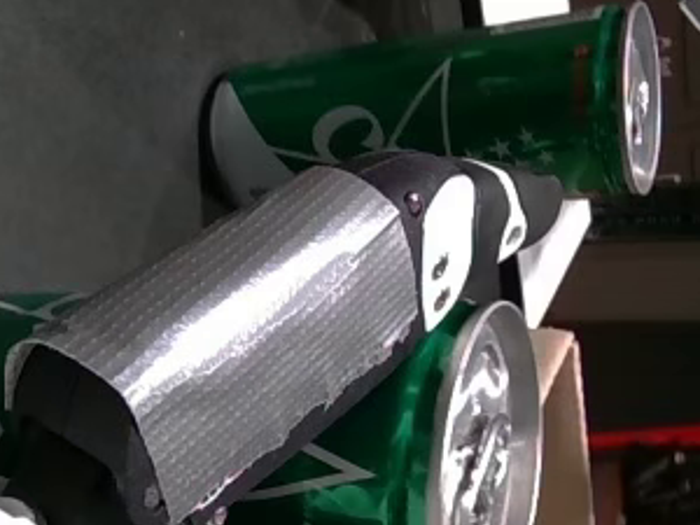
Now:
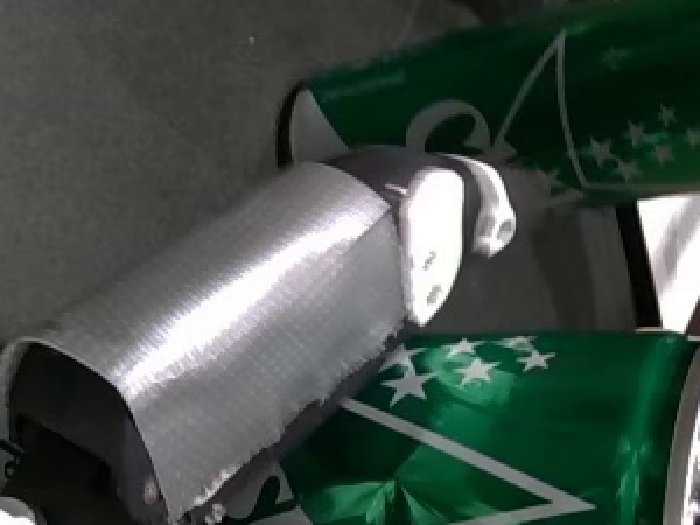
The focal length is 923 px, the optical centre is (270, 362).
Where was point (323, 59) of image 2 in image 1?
[242, 54]
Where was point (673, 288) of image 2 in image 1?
[536, 274]
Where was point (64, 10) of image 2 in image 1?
[24, 1]
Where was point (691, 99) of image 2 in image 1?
[546, 125]
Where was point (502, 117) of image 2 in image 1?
[395, 125]
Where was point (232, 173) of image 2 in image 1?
[159, 153]
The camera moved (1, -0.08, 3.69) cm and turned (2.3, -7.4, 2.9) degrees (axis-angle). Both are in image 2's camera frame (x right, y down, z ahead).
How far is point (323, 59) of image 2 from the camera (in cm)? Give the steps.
In image 1: (242, 54)
Lens distortion: small
Without the rotation = (242, 54) rotated by (-2.3, 7.4, -2.9) degrees = (347, 93)
Disparity in y = 93 − 59 = 34 px
Pixels from centre = 93 − 362 = -269 px
Depth = (focal length × move down − pixels from centre × move ahead) / disparity = (923 × (-0.08) − (-269) × 3.69) / 34 = (-73.84 − (-992.61)) / 34 = 918.77 / 34 = 27.0 cm
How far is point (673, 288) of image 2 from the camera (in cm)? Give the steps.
In image 1: (536, 274)
Lens distortion: small
Without the rotation = (536, 274) rotated by (-2.3, 7.4, -2.9) degrees = (665, 291)
Disparity in x = 665 − 673 = -8 px, too small to triangulate
Depth by eye ≈ 57.9 cm
